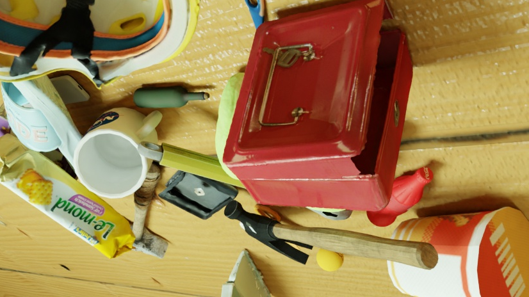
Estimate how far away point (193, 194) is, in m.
0.87
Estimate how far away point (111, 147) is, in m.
0.70
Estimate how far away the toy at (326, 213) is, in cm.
63.7
